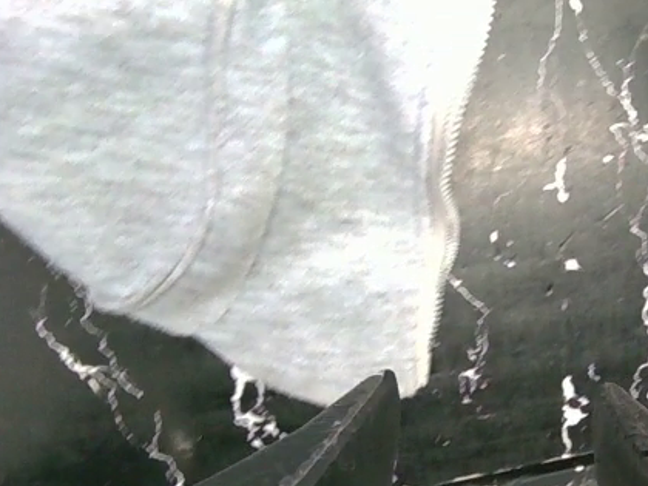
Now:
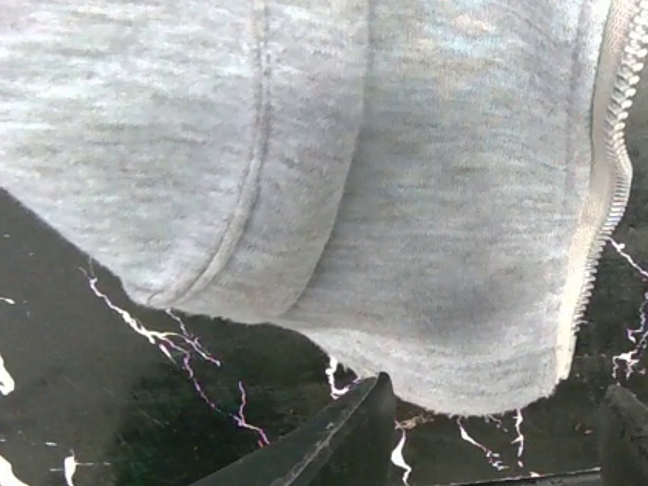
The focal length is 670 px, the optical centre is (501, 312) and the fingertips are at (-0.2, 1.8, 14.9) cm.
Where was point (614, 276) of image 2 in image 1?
[455, 306]
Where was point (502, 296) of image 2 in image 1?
[375, 313]
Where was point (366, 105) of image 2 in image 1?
[282, 173]
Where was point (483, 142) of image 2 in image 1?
[359, 203]
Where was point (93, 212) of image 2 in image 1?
[83, 240]
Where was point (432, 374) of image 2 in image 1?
[324, 374]
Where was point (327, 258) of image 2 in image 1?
[249, 280]
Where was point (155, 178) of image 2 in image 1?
[131, 217]
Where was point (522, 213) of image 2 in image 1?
[387, 253]
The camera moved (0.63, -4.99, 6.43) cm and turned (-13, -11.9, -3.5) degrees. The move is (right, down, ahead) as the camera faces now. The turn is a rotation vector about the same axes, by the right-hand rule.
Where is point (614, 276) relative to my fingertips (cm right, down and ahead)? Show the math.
In image 1: (455, 306)
Lens distortion: small
Corrected for the turn = (455, 306) rotated by (13, 11.9, 3.5) degrees = (601, 151)
Disparity in y = 151 − 276 = -125 px
Pixels from centre = 151 − 312 = -161 px
Depth = (focal length × move down − pixels from centre × move ahead) ÷ disparity = (670 × (-4.99) − (-161) × 6.43) ÷ (-125) = (-3343.3 − (-1035.23)) ÷ (-125) = -2308.07 ÷ (-125) = 18.5 cm
Right of the camera = (x − centre x) × depth ÷ focal length = (614 − 501) × 18.5 ÷ 670 = 3.1 cm
Down from the camera = (y − centre y) × depth ÷ focal length = (276 − 312) × 18.5 ÷ 670 = -1.0 cm
Offset = (right, down, depth) − fingertips = (3.1, -1.0, 18.5) − (-0.2, 1.8, 14.9) = (3.3, -2.8, 3.6) cm
Between the fingers? no
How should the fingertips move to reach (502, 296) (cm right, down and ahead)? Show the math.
In image 1: (375, 313)
Lens distortion: small
Corrected for the turn = (375, 313) rotated by (13, 11.9, 3.5) degrees = (520, 156)
Disparity in y = 156 − 296 = -140 px
Pixels from centre = 156 − 312 = -156 px
Depth = (focal length × move down − pixels from centre × move ahead) ÷ disparity = (670 × (-4.99) − (-156) × 6.43) ÷ (-140) = (-3343.3 − (-1003.08)) ÷ (-140) = -2340.22 ÷ (-140) = 16.7 cm
Right of the camera = (x − centre x) × depth ÷ focal length = (502 − 501) × 16.7 ÷ 670 = 0.0 cm
Down from the camera = (y − centre y) × depth ÷ focal length = (296 − 312) × 16.7 ÷ 670 = -0.4 cm
Offset = (right, down, depth) − fingertips = (0.0, -0.4, 16.7) − (-0.2, 1.8, 14.9) = (0.2, -2.2, 1.8) cm
Between the fingers? no
